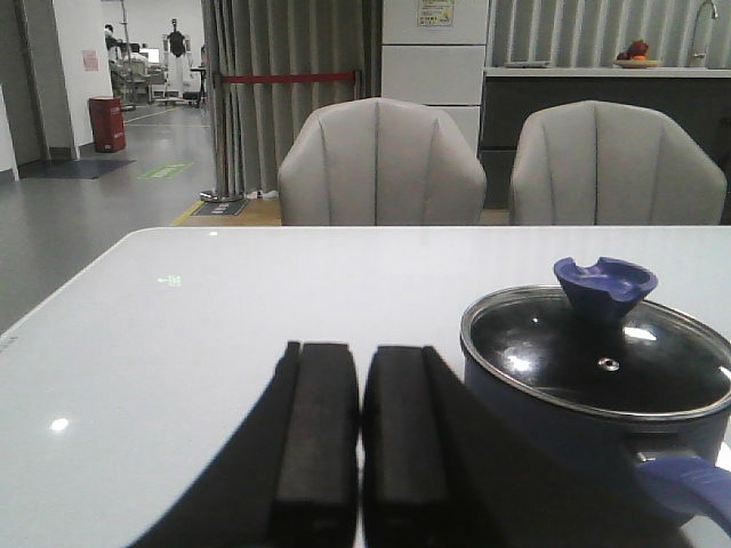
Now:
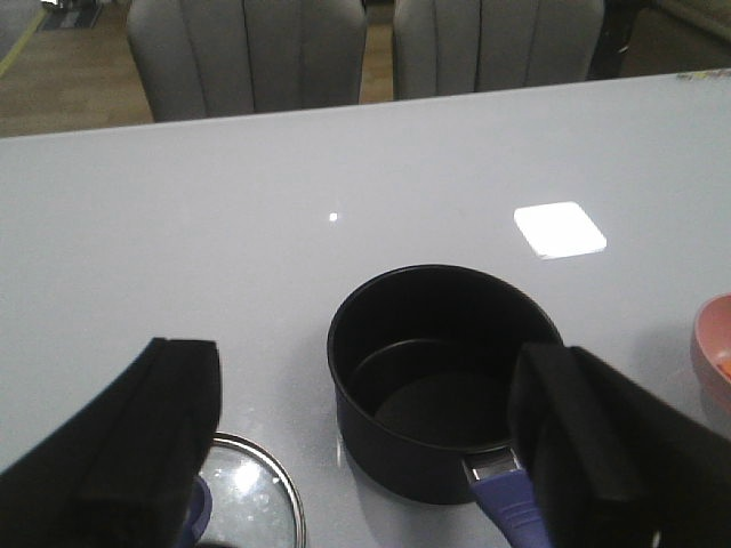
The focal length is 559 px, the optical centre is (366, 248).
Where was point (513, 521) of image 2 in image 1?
[694, 482]
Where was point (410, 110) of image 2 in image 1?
[531, 233]
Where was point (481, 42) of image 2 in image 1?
[598, 208]
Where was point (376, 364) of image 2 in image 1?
hidden
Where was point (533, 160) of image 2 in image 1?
[668, 274]
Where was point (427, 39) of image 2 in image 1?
[544, 199]
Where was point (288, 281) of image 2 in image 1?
[409, 338]
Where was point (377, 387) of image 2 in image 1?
hidden
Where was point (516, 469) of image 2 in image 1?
[693, 456]
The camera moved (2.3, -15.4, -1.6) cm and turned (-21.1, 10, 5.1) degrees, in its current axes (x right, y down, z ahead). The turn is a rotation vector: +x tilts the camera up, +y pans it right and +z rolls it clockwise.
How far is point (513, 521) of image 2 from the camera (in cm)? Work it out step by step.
Match in image 1: (694, 482)
Lens distortion: small
With the camera's turn undone = (694, 482) rotated by (21.1, -10, -5.1) degrees = (565, 233)
Disparity in y = 233 - 521 = -288 px
Pixels from centre = 233 - 248 = -15 px
Depth = (focal length * move down - pixels from centre * move ahead) / disparity = (559 * (-15.4) - (-15) * (-1.6)) / (-288) = (-8608.6 - 24) / (-288) = -8632.6 / (-288) = 30.0 cm
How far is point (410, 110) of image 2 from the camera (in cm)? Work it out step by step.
Match in image 1: (531, 233)
Lens distortion: small
With the camera's turn undone = (531, 233) rotated by (21.1, -10, -5.1) degrees = (426, 8)
Disparity in y = 8 - 110 = -102 px
Pixels from centre = 8 - 248 = -240 px
Depth = (focal length * move down - pixels from centre * move ahead) / disparity = (559 * (-15.4) - (-240) * (-1.6)) / (-102) = (-8608.6 - 384) / (-102) = -8992.6 / (-102) = 88.2 cm
